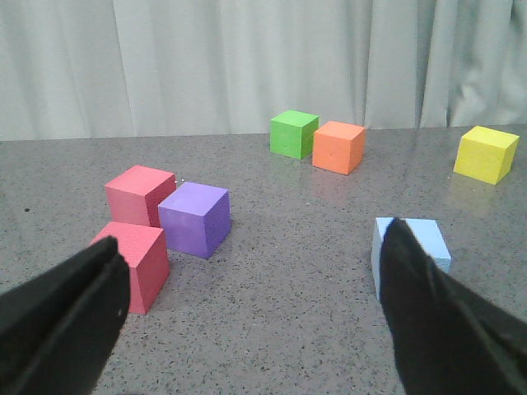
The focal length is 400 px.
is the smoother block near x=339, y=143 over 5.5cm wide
yes

